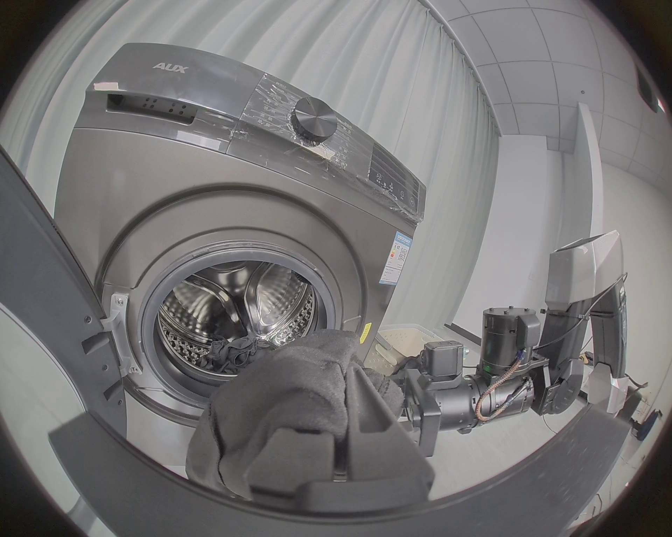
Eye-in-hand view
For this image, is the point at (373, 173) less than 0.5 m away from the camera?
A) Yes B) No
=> A
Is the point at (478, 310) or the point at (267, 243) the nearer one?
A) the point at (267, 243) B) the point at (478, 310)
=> A
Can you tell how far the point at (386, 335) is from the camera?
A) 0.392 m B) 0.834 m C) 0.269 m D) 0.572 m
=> B
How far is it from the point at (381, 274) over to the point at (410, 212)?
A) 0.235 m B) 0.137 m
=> B
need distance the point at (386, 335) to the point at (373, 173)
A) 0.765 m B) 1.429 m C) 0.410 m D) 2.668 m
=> A
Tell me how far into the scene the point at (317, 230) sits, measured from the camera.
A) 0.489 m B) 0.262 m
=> B
